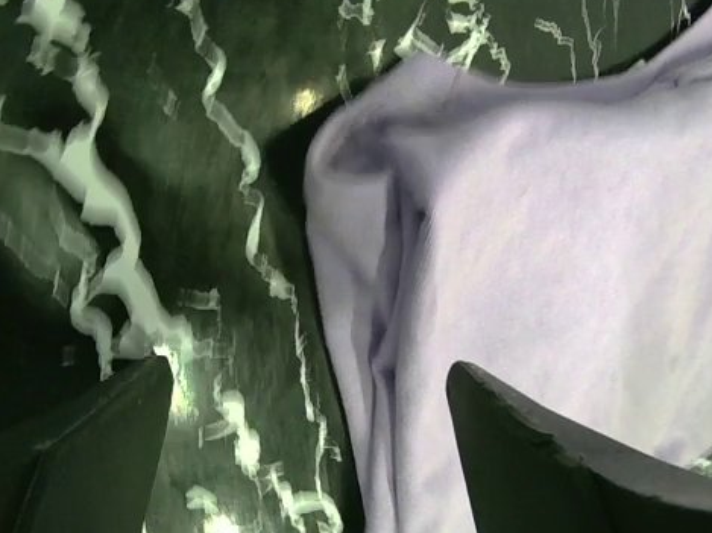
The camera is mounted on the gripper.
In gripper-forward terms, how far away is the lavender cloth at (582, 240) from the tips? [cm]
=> 5.6 cm.
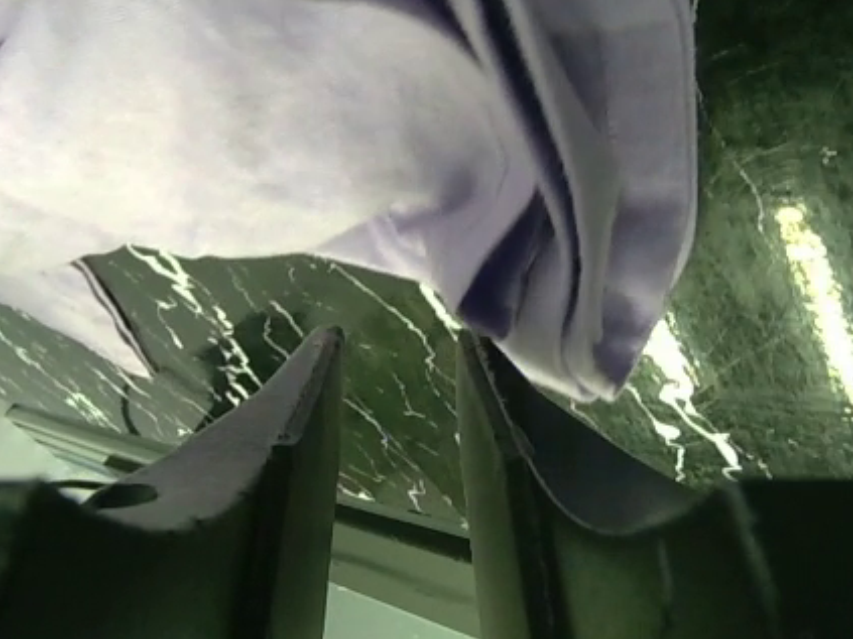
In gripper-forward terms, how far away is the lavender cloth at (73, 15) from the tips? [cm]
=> 4.4 cm.
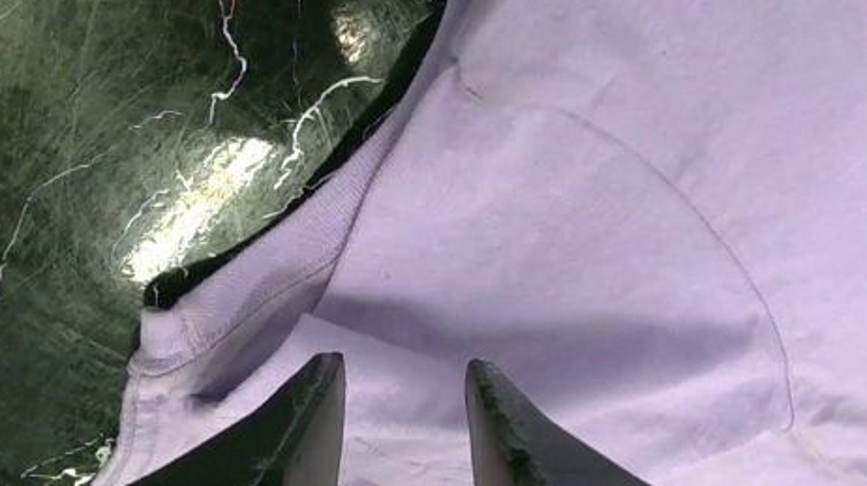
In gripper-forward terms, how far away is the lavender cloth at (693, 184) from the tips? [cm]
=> 8.6 cm.
